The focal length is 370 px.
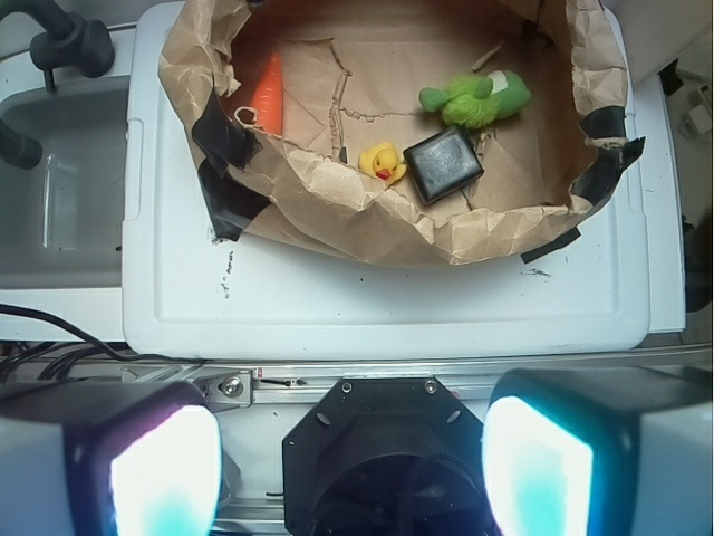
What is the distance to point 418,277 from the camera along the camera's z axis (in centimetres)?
28.3

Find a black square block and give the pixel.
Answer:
(444,164)

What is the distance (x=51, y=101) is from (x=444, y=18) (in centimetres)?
34.2

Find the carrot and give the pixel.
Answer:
(267, 93)

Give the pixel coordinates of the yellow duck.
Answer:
(382, 162)

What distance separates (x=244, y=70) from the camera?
272mm

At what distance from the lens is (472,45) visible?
28.4cm

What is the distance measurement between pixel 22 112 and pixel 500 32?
1.367 ft

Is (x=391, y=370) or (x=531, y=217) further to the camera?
(x=391, y=370)

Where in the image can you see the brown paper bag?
(336, 208)

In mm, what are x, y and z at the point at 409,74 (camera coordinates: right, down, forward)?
(56, -158, 286)

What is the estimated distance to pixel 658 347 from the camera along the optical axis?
0.922 ft

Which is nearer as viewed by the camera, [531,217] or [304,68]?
[531,217]

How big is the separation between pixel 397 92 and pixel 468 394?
0.241 m

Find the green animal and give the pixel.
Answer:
(473, 99)

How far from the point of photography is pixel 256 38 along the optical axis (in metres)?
0.272

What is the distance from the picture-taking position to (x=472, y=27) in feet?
0.928

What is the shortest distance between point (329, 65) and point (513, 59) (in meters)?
0.147

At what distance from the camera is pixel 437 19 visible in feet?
0.922

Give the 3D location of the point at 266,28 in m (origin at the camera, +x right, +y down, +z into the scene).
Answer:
(-0.056, -0.187, 0.271)

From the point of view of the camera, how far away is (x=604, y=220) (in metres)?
0.286
